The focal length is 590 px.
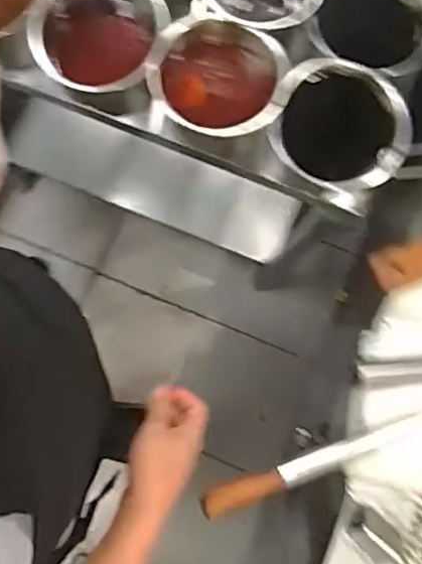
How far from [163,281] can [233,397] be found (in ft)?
1.128

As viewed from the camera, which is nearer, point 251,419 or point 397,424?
point 397,424

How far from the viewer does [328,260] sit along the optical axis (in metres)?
1.481

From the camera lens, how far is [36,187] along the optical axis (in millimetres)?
1495

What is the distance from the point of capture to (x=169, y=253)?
5.103 feet

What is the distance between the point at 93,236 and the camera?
1534 mm

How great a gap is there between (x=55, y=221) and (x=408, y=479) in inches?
42.88

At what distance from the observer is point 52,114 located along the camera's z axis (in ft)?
3.922

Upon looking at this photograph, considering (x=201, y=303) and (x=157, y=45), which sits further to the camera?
(x=201, y=303)

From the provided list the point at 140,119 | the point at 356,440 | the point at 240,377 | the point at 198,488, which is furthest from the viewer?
the point at 240,377

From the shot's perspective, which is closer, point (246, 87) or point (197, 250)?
point (246, 87)

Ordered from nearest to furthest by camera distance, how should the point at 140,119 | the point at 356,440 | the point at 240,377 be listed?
1. the point at 356,440
2. the point at 140,119
3. the point at 240,377

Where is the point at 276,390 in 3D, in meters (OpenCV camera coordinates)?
(0.156, 0.256, 1.459)

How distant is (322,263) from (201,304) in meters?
0.327

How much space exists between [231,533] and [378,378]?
0.751 metres

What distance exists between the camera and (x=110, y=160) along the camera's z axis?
1290 millimetres

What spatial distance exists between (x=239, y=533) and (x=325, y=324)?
50.9 cm

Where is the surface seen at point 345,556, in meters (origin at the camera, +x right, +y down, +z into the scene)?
(0.151, 0.306, 0.703)

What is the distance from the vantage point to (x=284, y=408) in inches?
56.39

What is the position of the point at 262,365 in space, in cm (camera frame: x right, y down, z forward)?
(12.6, 20.2, 149.3)

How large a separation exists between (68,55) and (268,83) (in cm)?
27.8

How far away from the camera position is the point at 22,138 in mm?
1241

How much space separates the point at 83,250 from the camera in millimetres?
1533
